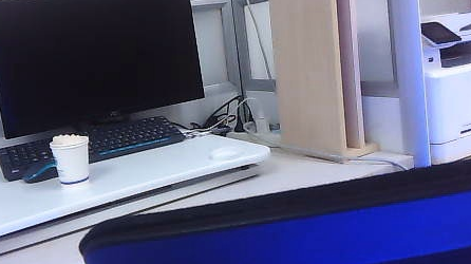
Input: Work out how long the paper cup at (69, 147) is. Give it in millimetres.
Output: 93 millimetres
Input: How wide is the paper cup at (69, 147), for grasping purposes in millimetres?
Output: 61 millimetres
Input: What's the spatial distance between the paper cup at (69, 147) and the white printer at (465, 70) in millimetres?
Output: 854 millimetres
